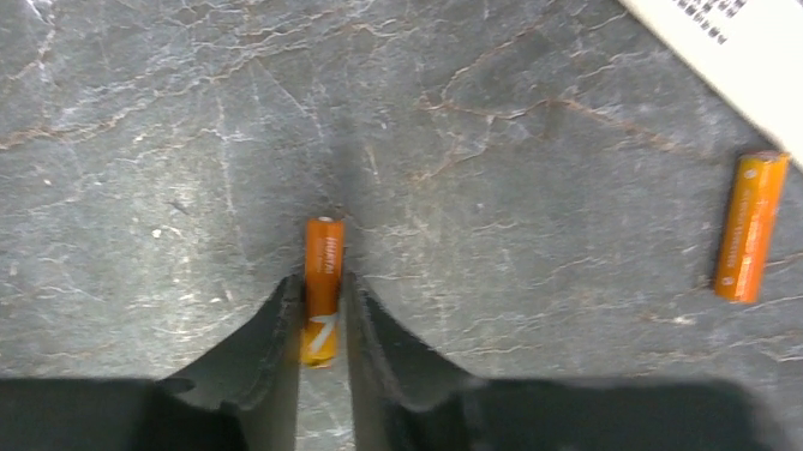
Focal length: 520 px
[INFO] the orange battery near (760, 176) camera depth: 141 mm
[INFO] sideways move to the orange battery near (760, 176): Right 120 mm
